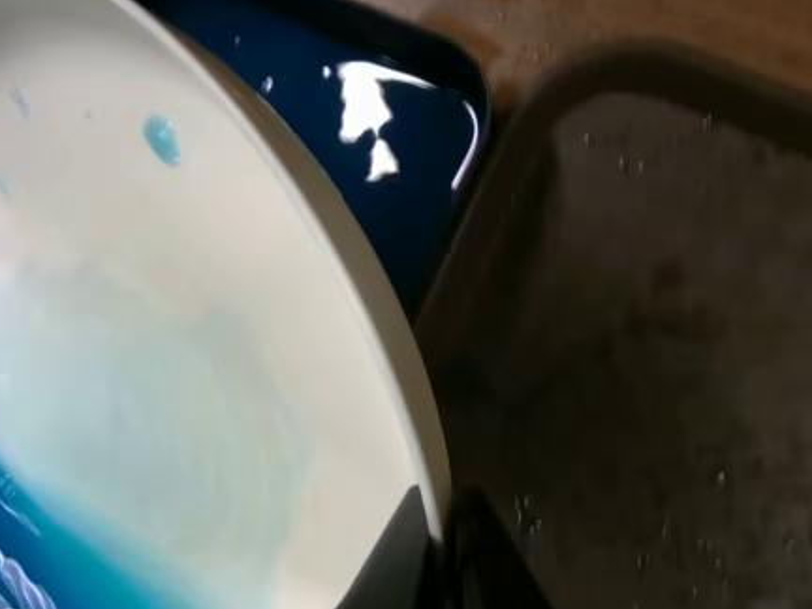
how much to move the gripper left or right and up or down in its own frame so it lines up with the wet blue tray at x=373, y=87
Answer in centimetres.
left: 2.9 and up: 4.4

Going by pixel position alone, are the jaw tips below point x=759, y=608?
no

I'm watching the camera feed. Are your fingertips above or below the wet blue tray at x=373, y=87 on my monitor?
below

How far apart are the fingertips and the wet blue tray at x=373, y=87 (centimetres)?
18.3

